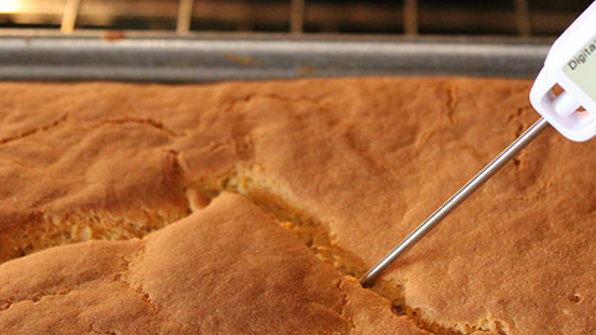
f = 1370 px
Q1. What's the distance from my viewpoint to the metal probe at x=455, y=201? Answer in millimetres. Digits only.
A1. 389

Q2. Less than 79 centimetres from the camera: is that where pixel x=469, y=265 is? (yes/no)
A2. Yes.

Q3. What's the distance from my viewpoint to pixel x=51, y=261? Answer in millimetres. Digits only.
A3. 393

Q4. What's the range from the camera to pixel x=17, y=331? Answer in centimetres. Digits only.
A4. 37.6

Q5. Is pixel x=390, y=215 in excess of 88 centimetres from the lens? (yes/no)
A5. No.

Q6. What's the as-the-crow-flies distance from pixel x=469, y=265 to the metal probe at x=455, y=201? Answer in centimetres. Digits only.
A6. 2.0

